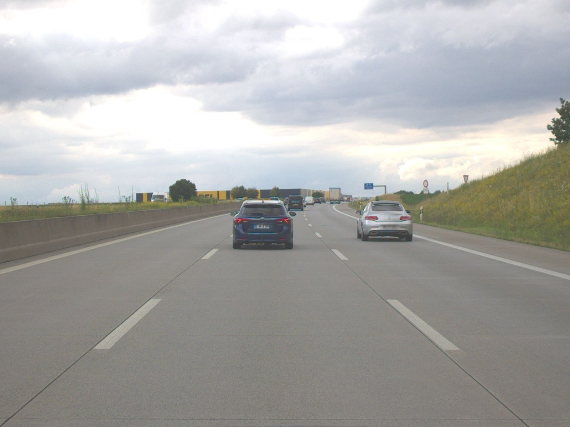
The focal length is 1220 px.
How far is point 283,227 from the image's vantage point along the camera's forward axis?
109 feet

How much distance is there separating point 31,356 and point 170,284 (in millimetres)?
9476

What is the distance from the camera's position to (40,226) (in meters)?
31.3

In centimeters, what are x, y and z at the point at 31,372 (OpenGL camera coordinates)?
(-220, -137, -1058)

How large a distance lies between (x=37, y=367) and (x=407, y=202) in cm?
3182

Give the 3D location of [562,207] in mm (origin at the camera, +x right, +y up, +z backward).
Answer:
(13351, 267, -58669)

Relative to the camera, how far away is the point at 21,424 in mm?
8213

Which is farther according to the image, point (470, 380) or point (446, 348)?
point (446, 348)

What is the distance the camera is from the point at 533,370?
1086 centimetres

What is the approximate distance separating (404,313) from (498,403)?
23.1 feet

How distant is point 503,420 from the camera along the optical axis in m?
8.42

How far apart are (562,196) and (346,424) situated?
2129 inches

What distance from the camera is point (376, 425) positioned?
26.8ft

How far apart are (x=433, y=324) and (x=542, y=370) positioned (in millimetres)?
3922

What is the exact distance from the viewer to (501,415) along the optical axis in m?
8.64

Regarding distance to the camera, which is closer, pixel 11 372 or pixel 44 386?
pixel 44 386

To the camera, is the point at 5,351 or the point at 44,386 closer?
the point at 44,386

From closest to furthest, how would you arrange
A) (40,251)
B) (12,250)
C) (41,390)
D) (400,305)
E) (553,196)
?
(41,390) → (400,305) → (12,250) → (40,251) → (553,196)

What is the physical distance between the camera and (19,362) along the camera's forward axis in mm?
11248

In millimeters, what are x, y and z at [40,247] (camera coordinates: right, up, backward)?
(-6156, -854, -30664)

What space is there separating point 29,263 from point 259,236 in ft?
27.2

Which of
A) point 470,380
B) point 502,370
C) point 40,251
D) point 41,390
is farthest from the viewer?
point 40,251

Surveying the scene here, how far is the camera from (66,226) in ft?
114
